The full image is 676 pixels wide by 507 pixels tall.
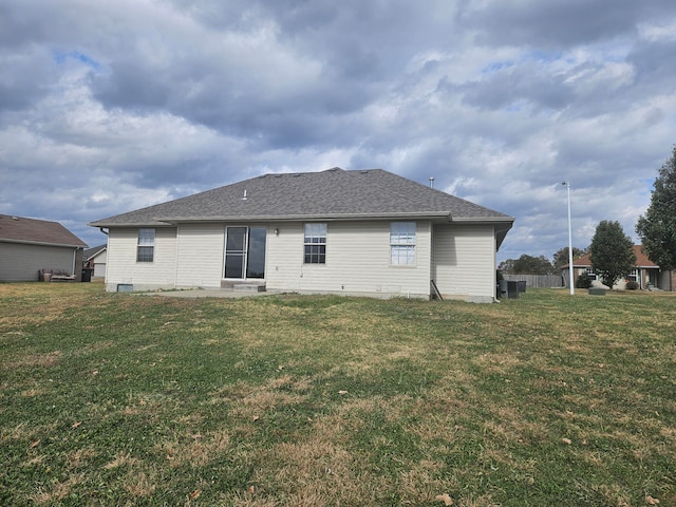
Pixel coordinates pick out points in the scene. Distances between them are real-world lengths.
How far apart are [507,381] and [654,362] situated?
7.85 ft

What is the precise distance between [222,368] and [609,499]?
4.17 meters

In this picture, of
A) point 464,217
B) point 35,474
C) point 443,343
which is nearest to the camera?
point 35,474

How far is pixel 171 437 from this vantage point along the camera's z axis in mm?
3305

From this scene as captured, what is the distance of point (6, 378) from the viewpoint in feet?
15.7

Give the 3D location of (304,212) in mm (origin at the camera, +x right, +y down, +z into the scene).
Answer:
(-1140, -1394, 14109)

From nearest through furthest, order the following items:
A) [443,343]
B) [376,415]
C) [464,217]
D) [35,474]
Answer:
[35,474] → [376,415] → [443,343] → [464,217]

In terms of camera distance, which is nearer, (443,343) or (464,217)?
(443,343)

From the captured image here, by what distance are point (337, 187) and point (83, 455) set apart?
1411 cm

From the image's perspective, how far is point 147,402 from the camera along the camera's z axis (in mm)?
4055

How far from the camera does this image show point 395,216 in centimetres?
1295

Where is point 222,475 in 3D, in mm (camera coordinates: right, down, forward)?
(-775, 1490, 2758)

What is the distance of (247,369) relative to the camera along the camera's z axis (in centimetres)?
524

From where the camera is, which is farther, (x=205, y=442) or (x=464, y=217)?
(x=464, y=217)

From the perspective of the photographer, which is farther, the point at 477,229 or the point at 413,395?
the point at 477,229

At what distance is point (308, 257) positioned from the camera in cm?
1417

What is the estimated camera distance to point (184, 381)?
185 inches

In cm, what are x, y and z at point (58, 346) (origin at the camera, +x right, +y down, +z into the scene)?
(-432, 145, 636)

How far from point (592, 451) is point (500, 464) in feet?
2.71

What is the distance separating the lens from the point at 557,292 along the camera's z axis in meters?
26.0

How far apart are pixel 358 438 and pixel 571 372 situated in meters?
3.33

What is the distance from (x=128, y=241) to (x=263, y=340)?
12.5 m

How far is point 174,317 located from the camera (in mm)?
8812
